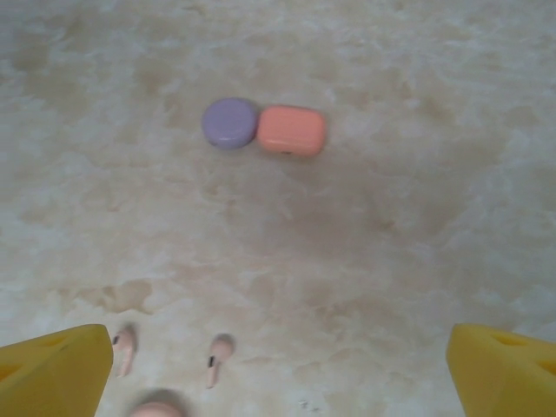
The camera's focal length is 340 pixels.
Am I right that point (146, 351) is closer to the camera than point (49, 138), or not? Yes
depth from camera for point (393, 105) 13.1 inches
How far is point (471, 295) from where the picture was taken? 10.6 inches
how about point (421, 56), is it farther than 9 inches from the camera Yes
Along the viewing direction, how far away is point (287, 135)? 11.7 inches
what depth is point (187, 168) at 12.2 inches
How far is point (187, 168) to point (49, 138)? 5.4 inches
